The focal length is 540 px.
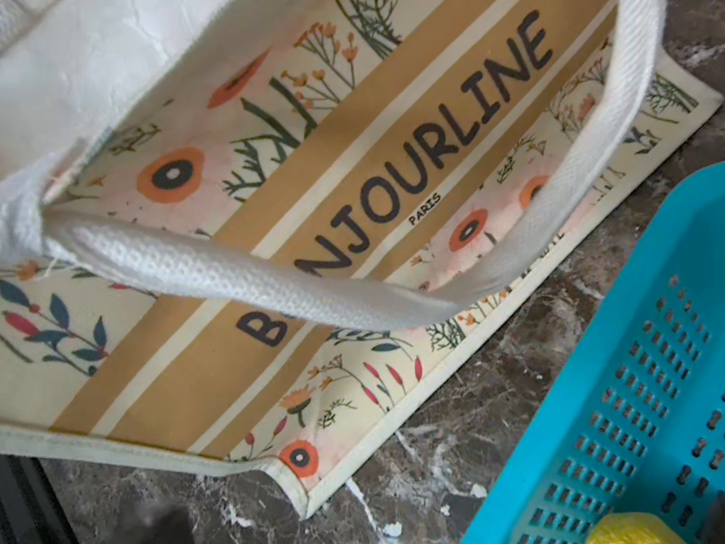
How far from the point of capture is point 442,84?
22.0 cm

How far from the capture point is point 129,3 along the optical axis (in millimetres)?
216

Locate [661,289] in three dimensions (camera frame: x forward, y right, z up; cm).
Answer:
(20.2, 12.3, -0.7)

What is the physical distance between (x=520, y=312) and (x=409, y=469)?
11.4cm

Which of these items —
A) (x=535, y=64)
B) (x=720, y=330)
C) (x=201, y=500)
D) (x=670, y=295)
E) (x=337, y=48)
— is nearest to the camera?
(x=337, y=48)

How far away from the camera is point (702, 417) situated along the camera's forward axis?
10.09 inches

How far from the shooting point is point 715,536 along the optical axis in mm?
87

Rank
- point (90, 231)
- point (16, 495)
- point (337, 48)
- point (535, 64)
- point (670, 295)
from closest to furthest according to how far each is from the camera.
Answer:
point (90, 231)
point (337, 48)
point (670, 295)
point (535, 64)
point (16, 495)

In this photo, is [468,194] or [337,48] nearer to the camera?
[337,48]

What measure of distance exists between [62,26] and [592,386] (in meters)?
0.238

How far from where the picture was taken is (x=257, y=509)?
39.3 centimetres

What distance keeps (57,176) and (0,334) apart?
0.092 metres

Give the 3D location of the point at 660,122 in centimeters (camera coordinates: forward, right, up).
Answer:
(31.2, 19.4, 9.1)

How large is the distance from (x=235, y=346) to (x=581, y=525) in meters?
0.182

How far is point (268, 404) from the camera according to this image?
12.73 inches

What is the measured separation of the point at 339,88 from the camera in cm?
20.1

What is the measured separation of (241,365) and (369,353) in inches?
3.82

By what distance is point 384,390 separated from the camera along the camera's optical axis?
1.170ft

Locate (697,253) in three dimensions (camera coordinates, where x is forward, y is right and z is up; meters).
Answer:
(0.207, 0.143, 0.007)

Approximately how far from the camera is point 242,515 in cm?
39.9

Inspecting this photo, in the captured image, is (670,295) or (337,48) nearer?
(337,48)

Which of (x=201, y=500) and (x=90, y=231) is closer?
(x=90, y=231)

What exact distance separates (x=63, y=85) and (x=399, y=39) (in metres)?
0.132
